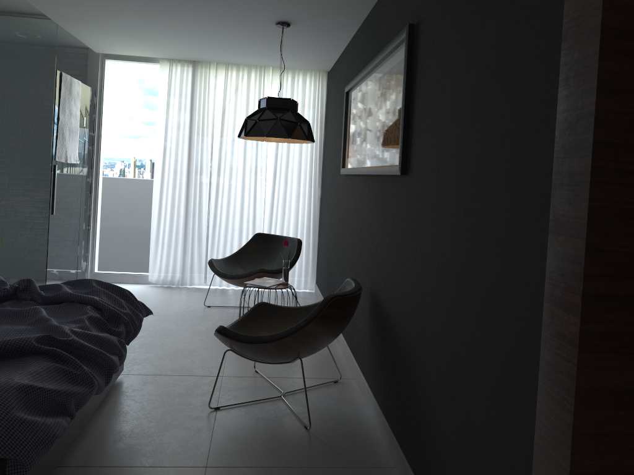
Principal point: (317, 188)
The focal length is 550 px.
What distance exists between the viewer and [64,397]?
2063 millimetres

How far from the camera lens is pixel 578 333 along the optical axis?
825 millimetres

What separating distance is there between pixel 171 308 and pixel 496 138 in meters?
4.10

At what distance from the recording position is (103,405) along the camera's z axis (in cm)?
295

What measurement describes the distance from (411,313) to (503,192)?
3.30 ft

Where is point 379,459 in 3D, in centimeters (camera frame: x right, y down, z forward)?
(29, 127, 256)

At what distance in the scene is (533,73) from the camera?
144cm

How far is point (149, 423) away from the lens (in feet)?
9.09

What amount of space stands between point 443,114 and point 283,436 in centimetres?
176

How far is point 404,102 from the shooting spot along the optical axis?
2.61 m

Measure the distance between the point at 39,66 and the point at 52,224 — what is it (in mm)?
1387

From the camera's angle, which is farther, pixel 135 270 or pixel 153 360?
pixel 135 270

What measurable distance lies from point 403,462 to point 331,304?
803mm

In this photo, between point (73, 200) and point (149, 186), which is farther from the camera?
point (149, 186)

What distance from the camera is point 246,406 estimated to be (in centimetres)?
304

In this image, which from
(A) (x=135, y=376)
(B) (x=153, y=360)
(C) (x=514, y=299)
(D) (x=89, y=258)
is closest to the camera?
(C) (x=514, y=299)

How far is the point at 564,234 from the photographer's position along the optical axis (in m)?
0.88

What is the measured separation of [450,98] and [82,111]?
451 centimetres

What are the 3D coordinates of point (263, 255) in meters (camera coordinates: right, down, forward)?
(-0.54, 0.68, 5.55)

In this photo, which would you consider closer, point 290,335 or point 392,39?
point 290,335

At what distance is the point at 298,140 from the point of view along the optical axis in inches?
177

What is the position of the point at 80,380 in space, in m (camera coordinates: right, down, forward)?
(-0.95, 0.77, 2.20)

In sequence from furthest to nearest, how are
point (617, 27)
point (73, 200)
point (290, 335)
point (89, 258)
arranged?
1. point (89, 258)
2. point (73, 200)
3. point (290, 335)
4. point (617, 27)
